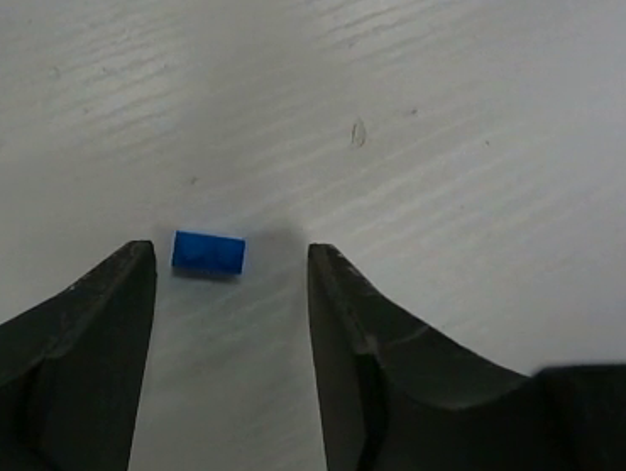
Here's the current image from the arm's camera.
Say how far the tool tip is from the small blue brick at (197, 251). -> approximately 10 millimetres
